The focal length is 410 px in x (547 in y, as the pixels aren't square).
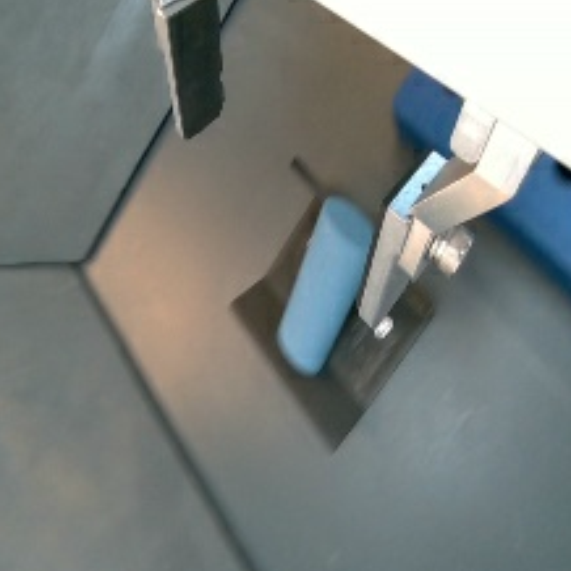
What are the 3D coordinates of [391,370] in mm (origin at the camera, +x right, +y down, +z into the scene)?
(81, 49, 322)

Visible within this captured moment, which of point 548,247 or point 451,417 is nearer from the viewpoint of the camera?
point 548,247

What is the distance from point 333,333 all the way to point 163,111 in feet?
0.817

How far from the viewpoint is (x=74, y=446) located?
360mm

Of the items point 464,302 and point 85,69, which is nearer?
point 464,302

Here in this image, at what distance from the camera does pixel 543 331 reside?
29.5cm

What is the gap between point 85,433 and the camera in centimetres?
36.7

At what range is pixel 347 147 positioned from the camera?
1.148 feet

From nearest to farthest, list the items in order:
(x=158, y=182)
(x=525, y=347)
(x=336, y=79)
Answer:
(x=525, y=347)
(x=336, y=79)
(x=158, y=182)

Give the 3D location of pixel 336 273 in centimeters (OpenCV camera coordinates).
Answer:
(3.3, -0.6, 26.9)

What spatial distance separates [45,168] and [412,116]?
35.2 centimetres

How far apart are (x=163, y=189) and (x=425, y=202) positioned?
0.342 metres

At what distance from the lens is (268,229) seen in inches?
14.56

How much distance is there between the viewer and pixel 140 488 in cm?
35.7

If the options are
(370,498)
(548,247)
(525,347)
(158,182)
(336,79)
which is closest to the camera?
(548,247)

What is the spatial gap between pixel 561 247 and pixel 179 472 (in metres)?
0.322

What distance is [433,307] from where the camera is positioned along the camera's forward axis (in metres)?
0.304

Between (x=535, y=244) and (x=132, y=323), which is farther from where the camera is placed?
(x=132, y=323)

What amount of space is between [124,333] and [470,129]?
38.6 centimetres

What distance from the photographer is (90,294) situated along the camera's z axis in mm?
437

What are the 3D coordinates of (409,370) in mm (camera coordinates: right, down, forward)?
(96, 49, 323)

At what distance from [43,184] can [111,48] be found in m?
0.128

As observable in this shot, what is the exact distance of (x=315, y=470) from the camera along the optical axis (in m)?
0.344
